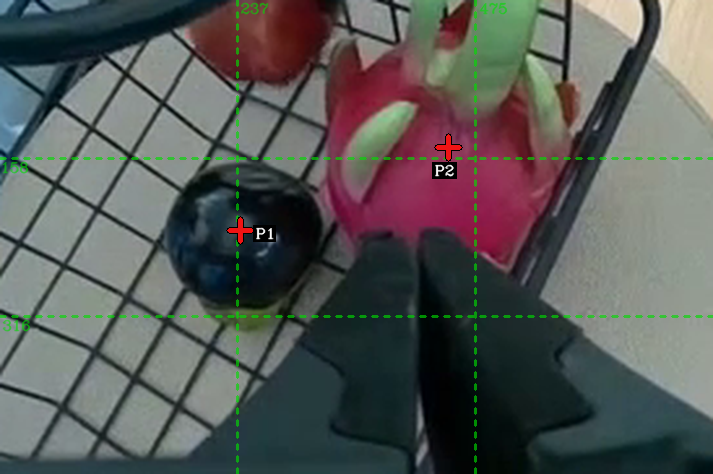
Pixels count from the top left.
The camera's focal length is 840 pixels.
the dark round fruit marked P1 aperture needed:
6 cm.
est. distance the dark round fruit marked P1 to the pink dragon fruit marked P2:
10 cm.
